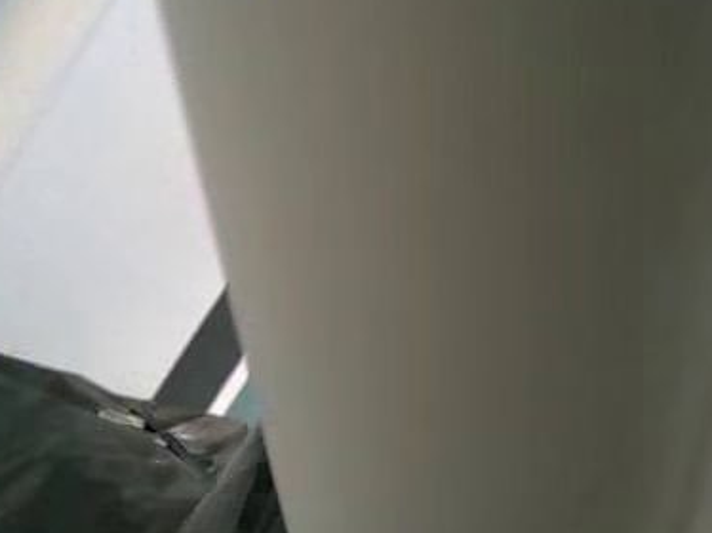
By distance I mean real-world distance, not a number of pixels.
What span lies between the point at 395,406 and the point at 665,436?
0.018m

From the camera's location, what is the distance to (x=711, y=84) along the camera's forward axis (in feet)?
0.127

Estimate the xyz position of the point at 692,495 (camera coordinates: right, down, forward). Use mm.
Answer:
(23, 16, 50)

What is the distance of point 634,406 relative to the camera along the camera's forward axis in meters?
0.047

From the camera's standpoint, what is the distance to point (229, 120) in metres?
0.053

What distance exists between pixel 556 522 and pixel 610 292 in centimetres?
1.8

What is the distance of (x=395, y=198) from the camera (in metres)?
0.046

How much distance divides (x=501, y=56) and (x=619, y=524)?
0.032m

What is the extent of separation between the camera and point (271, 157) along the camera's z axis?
0.051 meters

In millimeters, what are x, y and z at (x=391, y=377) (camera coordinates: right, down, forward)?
(2, 7, 51)

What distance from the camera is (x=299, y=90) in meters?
0.047

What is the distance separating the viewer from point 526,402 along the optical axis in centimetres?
4.8

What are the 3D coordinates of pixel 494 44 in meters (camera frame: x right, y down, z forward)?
(0.007, -0.012, 0.041)

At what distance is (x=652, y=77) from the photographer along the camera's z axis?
39 mm

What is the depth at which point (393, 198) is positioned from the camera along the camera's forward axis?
4.6 centimetres

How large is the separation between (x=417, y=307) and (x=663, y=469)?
0.019 meters
